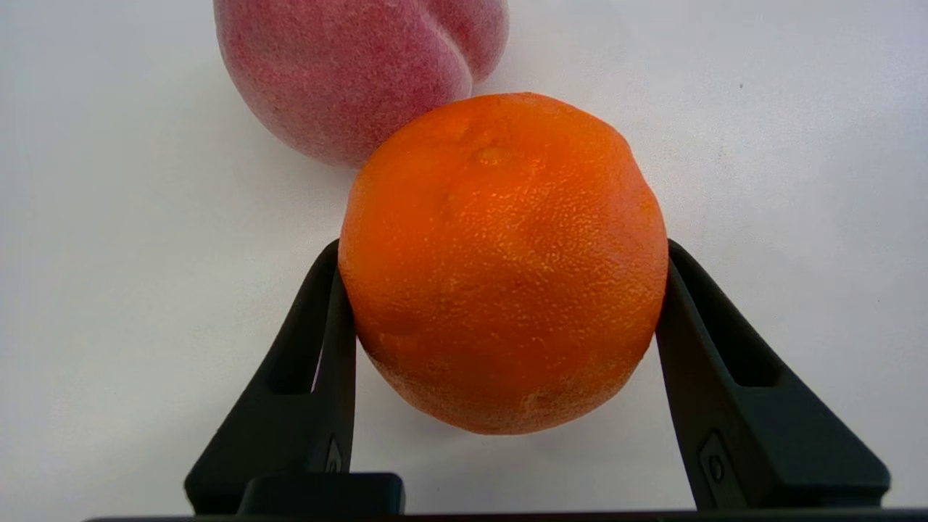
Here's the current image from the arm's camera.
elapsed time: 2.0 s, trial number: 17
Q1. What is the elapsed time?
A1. 2.0 s

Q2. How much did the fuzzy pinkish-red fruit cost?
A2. I can't tell its price from the photo.

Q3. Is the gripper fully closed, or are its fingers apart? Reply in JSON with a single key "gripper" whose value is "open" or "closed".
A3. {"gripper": "open"}

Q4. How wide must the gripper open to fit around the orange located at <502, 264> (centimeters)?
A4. About 6.5 cm.

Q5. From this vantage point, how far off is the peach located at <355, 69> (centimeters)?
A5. About 9.6 cm.

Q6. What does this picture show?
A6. An orange citrus fruit sits between two black gripper fingers above a white surface, with a fuzzy pinkish-red fruit partly in view behind it.

